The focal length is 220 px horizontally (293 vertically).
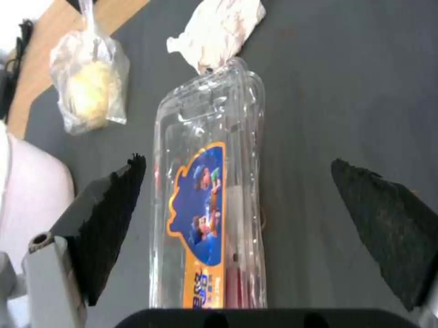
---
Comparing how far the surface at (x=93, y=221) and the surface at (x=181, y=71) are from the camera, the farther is the surface at (x=181, y=71).
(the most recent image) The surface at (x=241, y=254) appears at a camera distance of 15.8 cm.
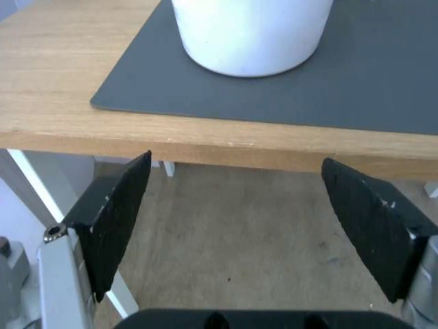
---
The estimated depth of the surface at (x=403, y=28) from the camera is 30.0 cm.
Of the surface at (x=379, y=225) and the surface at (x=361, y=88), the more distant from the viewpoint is the surface at (x=361, y=88).
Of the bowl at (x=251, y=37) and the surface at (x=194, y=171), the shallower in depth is the bowl at (x=251, y=37).
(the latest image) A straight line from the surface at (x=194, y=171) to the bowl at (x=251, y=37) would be 101.9 cm long.
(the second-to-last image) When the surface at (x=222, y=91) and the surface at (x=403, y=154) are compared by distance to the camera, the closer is the surface at (x=403, y=154).
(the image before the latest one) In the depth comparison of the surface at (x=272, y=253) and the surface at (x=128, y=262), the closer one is the surface at (x=272, y=253).
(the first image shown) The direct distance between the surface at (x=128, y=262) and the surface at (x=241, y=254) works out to 15.6 cm.
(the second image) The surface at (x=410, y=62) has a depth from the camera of 25.7 cm.
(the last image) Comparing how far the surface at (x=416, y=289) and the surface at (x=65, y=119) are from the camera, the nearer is the surface at (x=416, y=289).
